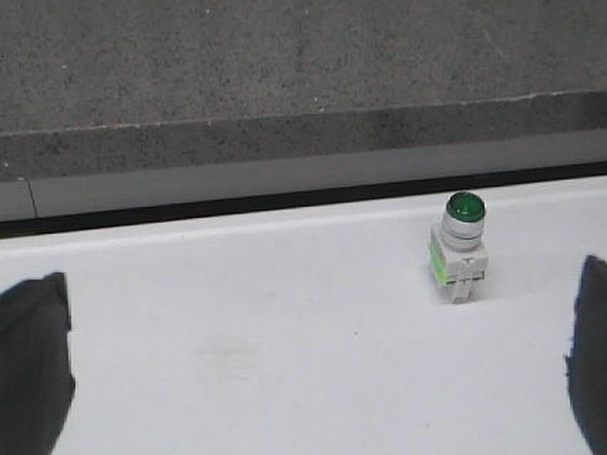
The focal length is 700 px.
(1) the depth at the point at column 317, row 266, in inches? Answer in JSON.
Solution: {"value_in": 20.5}
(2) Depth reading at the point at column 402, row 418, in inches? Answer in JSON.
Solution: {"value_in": 17.1}
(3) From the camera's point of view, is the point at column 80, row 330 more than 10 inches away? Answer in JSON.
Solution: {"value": true}
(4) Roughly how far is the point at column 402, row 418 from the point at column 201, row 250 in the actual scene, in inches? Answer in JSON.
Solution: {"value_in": 7.5}
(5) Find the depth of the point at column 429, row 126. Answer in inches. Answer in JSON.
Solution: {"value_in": 20.5}
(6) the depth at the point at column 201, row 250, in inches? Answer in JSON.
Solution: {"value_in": 20.7}
